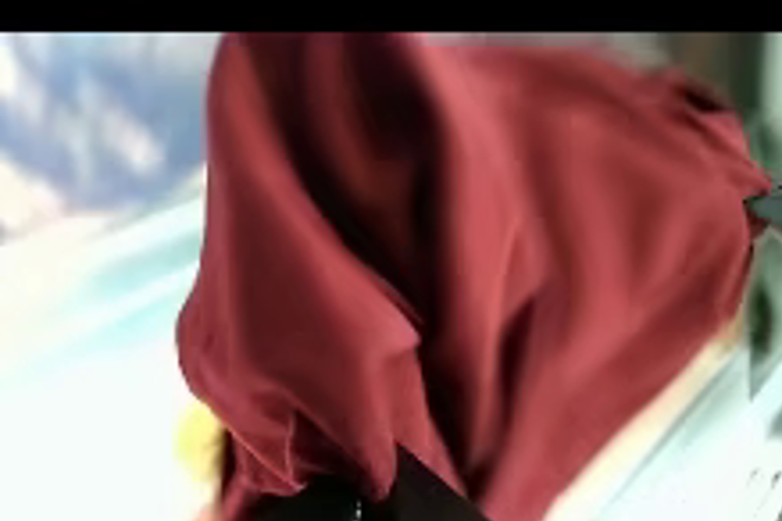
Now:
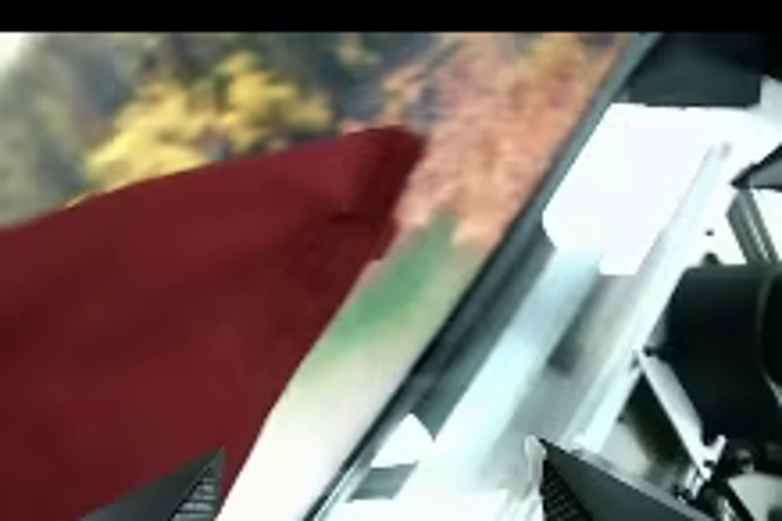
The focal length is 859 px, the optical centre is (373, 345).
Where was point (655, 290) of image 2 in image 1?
out of view
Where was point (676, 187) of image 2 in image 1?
[736, 489]
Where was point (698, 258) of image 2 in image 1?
out of view
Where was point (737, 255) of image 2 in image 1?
out of view
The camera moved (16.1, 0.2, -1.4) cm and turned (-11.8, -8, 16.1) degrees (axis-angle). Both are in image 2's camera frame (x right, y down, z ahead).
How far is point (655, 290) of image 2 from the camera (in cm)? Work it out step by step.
Same point in image 1: out of view, so can't triangulate
Estimated depth ≈ 65.4 cm
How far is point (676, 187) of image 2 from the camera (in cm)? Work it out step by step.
Same point in image 1: (736, 489)
Lens distortion: small
Corrected for the turn = (736, 489) rotated by (11.8, 8, -16.1) degrees = (888, 185)
Shift in x = 888 - 676 = 212 px
Pixels from centre = 888 - 373 = 515 px
Depth = (focal length · move right - pixels from centre · move ahead) / shift = (859 · 16.1 - 515 · (-1.4)) / 212 = (13829.9 - (-721)) / 212 = 14550.9 / 212 = 68.6 cm
